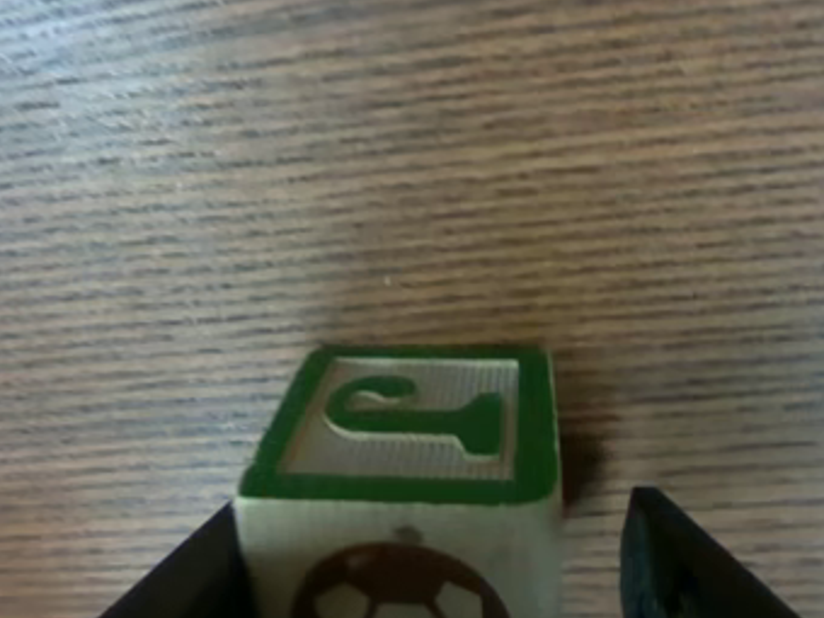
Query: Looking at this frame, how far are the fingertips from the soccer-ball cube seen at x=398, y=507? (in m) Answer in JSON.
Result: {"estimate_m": 0.027}
